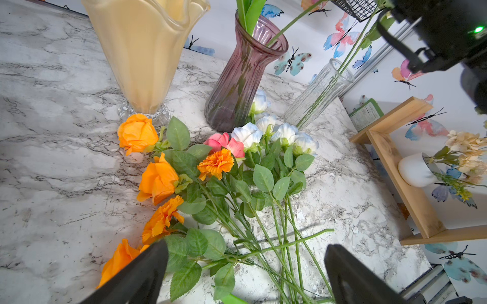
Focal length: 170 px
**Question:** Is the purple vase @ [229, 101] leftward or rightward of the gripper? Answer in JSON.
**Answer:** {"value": "left"}

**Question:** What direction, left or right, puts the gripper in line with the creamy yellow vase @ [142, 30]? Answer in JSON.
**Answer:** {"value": "left"}

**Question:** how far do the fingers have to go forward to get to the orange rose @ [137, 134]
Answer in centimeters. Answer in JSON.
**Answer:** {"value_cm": 20.4}

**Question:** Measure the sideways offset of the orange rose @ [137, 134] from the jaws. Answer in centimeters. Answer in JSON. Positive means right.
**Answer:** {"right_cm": -17.8}

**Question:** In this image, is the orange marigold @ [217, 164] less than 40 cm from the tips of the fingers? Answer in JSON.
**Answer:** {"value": true}

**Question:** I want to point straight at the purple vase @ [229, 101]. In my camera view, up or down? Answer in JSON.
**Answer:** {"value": "up"}

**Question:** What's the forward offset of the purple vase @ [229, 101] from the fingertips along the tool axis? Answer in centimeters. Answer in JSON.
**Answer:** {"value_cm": 29.7}

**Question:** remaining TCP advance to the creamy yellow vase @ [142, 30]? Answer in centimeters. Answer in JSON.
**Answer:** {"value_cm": 15.5}

